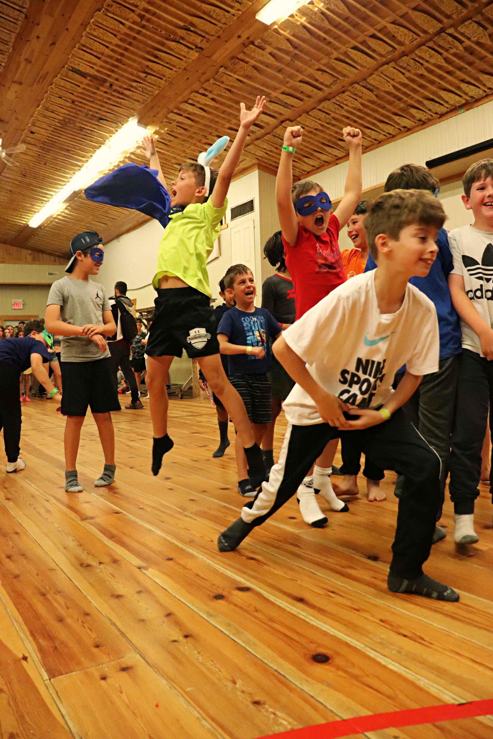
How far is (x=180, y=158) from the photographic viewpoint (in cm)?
856

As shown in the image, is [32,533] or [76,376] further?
[76,376]

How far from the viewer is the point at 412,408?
2088 millimetres

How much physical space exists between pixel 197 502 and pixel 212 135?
21.8 ft

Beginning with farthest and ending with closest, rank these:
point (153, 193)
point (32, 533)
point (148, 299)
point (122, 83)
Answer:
point (148, 299) → point (122, 83) → point (153, 193) → point (32, 533)

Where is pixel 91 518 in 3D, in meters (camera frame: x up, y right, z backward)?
(-0.61, -0.64, -2.25)

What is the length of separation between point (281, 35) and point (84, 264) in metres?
4.15

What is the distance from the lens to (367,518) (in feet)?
6.86

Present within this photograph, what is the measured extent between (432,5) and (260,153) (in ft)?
11.5

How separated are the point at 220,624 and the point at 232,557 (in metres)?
0.45

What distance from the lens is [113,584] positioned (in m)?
1.56

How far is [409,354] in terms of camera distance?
1510mm

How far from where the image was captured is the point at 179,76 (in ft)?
21.6

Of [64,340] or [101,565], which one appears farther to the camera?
[64,340]

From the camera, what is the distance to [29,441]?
476cm

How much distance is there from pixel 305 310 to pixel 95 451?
7.95ft

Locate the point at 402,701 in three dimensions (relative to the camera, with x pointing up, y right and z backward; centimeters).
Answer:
(-59, 28, -97)

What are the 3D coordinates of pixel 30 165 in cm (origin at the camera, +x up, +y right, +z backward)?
(374, -395, -1006)

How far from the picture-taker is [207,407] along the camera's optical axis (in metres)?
7.28

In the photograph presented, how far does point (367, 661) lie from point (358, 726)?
0.21m

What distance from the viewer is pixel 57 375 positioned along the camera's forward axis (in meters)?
6.15

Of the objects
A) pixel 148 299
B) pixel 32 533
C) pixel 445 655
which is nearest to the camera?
pixel 445 655

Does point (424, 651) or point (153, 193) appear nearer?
point (424, 651)
